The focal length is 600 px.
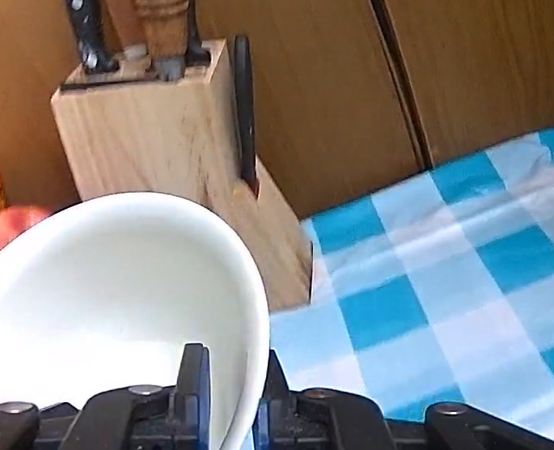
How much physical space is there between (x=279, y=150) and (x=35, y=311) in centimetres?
35.5

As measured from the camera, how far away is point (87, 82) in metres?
0.371

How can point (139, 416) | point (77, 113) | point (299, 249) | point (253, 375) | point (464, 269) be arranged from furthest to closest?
point (299, 249) > point (464, 269) > point (77, 113) > point (253, 375) > point (139, 416)

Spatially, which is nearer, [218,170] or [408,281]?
[218,170]

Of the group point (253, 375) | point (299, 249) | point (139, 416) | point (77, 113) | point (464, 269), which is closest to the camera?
point (139, 416)

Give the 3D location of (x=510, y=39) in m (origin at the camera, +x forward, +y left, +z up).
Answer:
(0.465, -0.199, 0.154)

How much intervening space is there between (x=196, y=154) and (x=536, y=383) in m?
0.259

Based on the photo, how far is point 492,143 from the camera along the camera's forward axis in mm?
520

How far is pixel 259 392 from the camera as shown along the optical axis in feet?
0.373

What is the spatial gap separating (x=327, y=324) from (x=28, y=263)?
29.8 centimetres

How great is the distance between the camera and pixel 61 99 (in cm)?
37.0

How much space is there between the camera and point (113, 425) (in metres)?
0.085

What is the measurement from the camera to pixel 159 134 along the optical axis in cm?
38.2

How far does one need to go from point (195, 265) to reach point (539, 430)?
0.254m

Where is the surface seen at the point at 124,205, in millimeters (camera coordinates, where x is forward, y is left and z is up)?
(159, 41, 5)

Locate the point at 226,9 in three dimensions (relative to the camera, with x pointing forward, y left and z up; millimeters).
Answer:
(430, 36, 161)

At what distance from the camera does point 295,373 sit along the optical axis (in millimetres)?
410

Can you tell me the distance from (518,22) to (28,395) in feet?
1.508

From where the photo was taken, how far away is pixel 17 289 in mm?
167

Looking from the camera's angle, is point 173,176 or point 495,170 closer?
point 173,176

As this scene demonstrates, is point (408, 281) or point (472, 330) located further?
point (408, 281)

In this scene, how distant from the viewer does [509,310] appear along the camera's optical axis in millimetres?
386

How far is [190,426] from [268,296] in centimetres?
36.7
